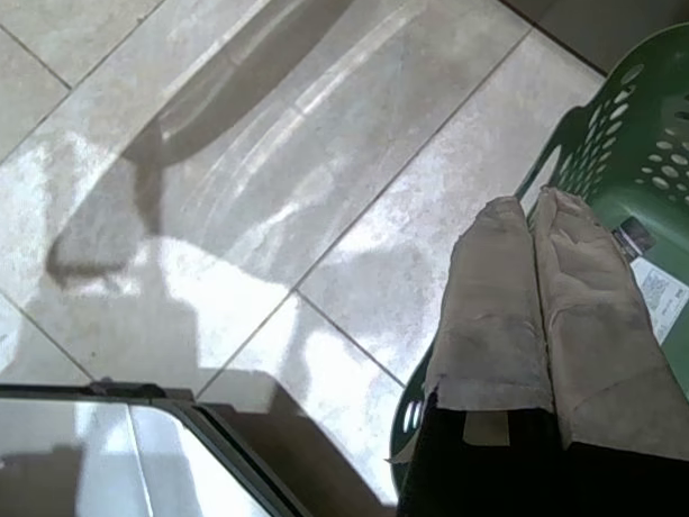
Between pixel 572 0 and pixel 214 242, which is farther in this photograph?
pixel 214 242

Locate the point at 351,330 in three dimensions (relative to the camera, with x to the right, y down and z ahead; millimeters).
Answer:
(9, 73, 745)

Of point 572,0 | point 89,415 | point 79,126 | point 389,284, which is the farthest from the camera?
point 79,126

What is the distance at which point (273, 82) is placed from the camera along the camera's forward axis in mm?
805

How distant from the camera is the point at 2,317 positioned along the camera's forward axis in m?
0.81

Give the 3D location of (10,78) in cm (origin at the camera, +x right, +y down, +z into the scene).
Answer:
(-36.0, -19.9, 85.7)

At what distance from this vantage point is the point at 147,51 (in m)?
0.83

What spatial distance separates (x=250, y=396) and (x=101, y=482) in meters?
0.26

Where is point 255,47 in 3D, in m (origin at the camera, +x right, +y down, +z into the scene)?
(-0.094, -0.232, 0.815)

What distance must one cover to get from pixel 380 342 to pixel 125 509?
307mm

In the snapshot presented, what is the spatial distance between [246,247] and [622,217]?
391mm

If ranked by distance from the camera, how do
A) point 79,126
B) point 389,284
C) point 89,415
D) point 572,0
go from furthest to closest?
point 79,126 → point 389,284 → point 572,0 → point 89,415

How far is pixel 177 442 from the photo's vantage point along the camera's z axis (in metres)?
0.50

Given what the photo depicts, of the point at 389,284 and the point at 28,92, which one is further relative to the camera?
the point at 28,92

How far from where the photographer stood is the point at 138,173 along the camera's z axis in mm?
813

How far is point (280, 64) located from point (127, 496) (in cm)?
48.3

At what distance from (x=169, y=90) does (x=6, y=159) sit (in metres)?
0.19

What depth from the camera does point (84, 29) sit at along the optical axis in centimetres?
85.2

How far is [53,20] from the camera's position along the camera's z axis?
33.87 inches

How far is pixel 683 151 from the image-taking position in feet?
1.86

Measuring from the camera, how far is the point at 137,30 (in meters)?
0.84

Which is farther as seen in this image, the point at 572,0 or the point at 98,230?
the point at 98,230

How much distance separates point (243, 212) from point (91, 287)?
0.17 meters
